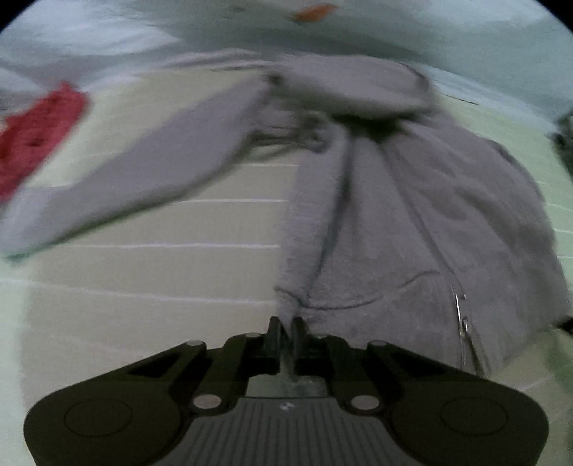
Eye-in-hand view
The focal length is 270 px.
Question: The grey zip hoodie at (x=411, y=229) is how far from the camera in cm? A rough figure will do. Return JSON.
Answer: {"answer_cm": 19}

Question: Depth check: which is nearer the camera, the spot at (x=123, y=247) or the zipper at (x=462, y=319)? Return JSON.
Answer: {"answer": "zipper at (x=462, y=319)"}

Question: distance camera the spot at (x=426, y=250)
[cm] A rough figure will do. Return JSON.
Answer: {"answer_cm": 18}

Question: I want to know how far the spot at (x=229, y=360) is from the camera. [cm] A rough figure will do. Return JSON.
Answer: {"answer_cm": 8}

